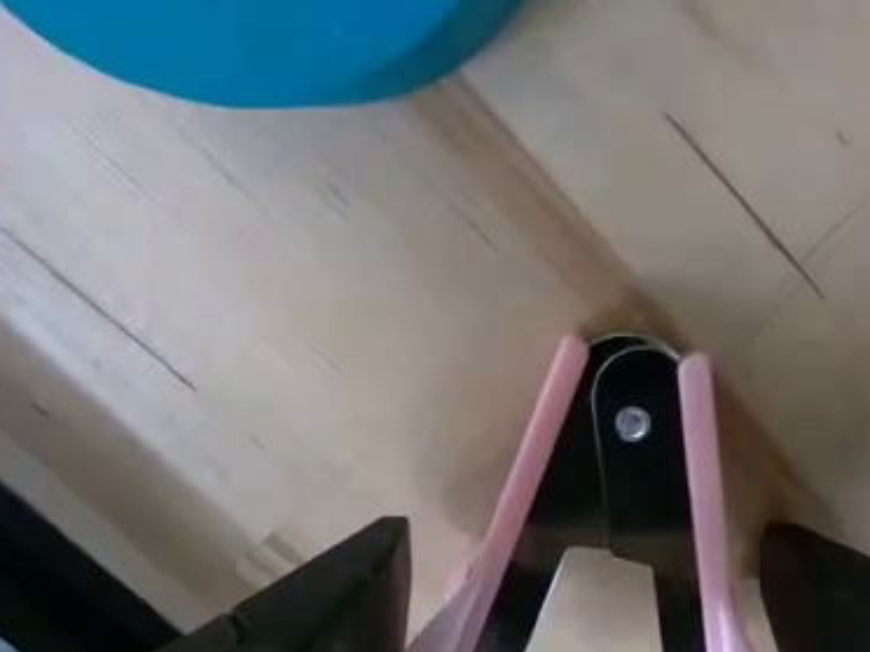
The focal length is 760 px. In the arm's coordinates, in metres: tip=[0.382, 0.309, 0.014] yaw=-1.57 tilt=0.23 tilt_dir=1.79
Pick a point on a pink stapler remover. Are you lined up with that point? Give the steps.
Pink stapler remover: at (616, 470)
Spot straight below the gripper: (611, 559)
Error right in the image: about 0.002 m
Error up in the image: about 0.022 m
Image right, in the arm's axes = (cos(yaw), sin(yaw)) = (cos(-1.57), sin(-1.57)) = (0.001, -1.000)
Image up, in the arm's axes = (-sin(yaw), cos(yaw)) = (1.000, 0.001)
Move = error right * image right + error up * image up = 0.002 * (0.001, -1.000) + 0.022 * (1.000, 0.001) = (0.022, -0.002) m
Goal = tip + move = (0.382, 0.309) + (0.022, -0.002) = (0.404, 0.307) m
Distance to move = sqrt(0.022^2 + (-0.002)^2) = 0.022 m
Lined up (within 0.02 m)? 0.022 >= 0.02, so no
